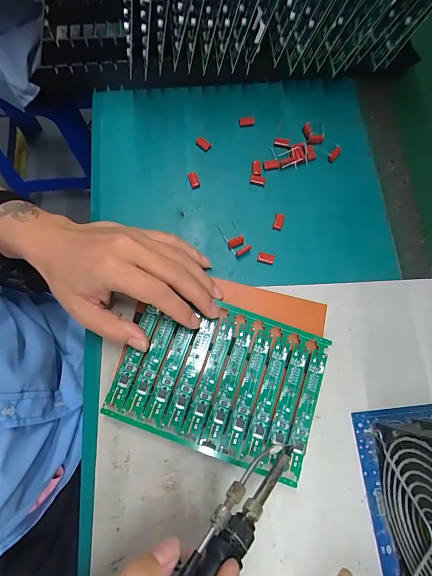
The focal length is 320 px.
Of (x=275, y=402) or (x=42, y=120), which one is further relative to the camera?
(x=42, y=120)

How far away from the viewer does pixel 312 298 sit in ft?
1.013

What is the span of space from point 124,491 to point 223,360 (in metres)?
0.130

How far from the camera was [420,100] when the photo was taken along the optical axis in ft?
1.270

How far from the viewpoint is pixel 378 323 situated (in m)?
0.302

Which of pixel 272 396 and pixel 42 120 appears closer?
pixel 272 396

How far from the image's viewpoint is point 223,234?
323 mm

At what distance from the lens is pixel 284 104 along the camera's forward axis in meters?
0.360

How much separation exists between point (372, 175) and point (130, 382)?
12.40 inches

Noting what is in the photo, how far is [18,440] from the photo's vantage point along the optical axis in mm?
329

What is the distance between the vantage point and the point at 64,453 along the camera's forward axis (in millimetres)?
406

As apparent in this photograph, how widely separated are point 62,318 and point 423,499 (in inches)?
17.92

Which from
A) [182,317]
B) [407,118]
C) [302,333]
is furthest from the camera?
[407,118]

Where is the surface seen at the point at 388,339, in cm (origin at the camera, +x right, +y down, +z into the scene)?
(15.9, 4.7, 29.8)

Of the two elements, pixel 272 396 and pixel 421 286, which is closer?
pixel 272 396

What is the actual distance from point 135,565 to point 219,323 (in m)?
0.171

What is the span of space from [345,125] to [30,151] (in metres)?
1.140

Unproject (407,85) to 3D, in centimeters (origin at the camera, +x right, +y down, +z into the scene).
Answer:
(22.7, -24.0, 38.5)

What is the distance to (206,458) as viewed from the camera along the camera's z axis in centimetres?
27.1

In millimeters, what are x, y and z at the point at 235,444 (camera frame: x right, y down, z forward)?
(16, 125, 260)

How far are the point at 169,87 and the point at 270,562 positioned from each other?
0.458 metres

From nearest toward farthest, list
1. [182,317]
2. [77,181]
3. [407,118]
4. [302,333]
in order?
[182,317]
[302,333]
[407,118]
[77,181]

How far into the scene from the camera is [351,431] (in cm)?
27.8
